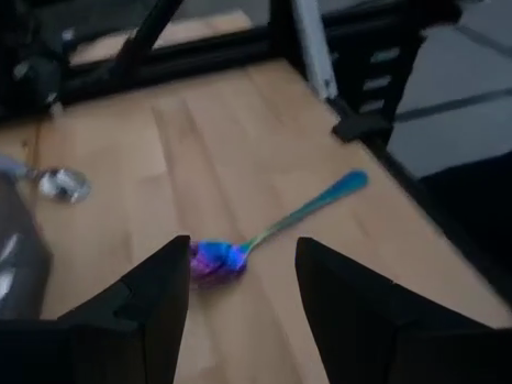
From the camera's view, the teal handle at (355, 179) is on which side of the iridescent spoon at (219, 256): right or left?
right

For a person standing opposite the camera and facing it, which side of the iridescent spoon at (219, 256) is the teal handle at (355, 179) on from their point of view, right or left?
left

